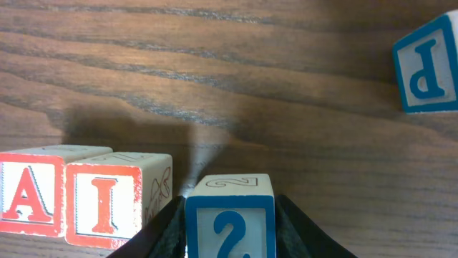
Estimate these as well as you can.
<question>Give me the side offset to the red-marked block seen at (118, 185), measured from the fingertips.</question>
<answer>It comes to 3.7 cm left.</answer>
